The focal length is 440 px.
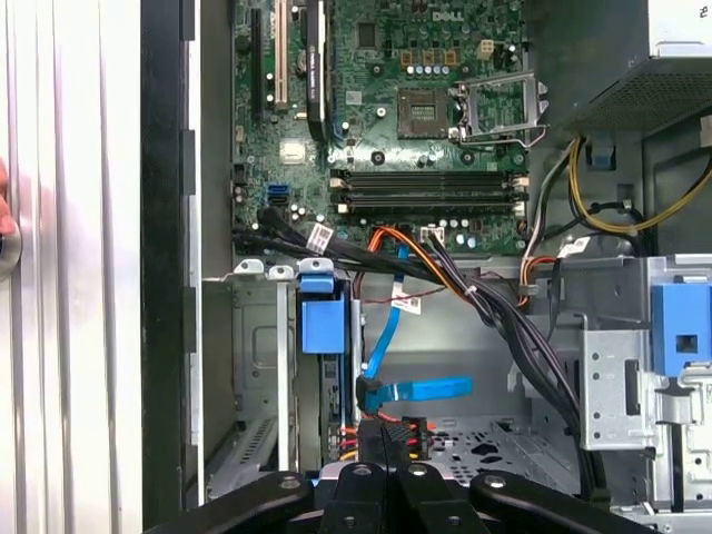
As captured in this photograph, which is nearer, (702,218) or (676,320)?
(676,320)

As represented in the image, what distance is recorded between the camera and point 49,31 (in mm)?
384

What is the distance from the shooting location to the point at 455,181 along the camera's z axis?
1.183ft

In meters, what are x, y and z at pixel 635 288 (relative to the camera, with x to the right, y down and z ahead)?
(0.151, 0.009, 0.234)

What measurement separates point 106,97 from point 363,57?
0.749 ft

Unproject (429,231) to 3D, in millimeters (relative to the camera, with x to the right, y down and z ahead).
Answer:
(60, -31, 345)

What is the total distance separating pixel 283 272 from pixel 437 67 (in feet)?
0.802

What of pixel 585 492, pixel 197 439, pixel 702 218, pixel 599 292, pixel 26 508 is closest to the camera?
pixel 197 439

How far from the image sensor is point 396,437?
0.503ft

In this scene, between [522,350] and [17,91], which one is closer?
[522,350]

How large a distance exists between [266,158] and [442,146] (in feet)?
0.484

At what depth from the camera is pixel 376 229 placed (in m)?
0.342

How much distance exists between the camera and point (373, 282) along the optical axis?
1.240 ft

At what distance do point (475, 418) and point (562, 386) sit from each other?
13.4 centimetres

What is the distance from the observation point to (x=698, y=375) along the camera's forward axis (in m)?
0.223

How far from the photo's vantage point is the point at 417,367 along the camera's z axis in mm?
383

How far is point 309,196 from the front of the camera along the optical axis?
367mm

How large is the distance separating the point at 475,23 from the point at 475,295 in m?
0.237

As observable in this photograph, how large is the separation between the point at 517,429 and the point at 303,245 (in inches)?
9.56

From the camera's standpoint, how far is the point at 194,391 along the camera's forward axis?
0.213 meters

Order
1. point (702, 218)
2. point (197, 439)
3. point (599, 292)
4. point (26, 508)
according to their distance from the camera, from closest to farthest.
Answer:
point (197, 439) < point (599, 292) < point (702, 218) < point (26, 508)

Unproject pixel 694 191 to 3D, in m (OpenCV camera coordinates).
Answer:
(0.243, -0.057, 0.311)

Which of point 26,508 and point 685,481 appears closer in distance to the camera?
point 685,481
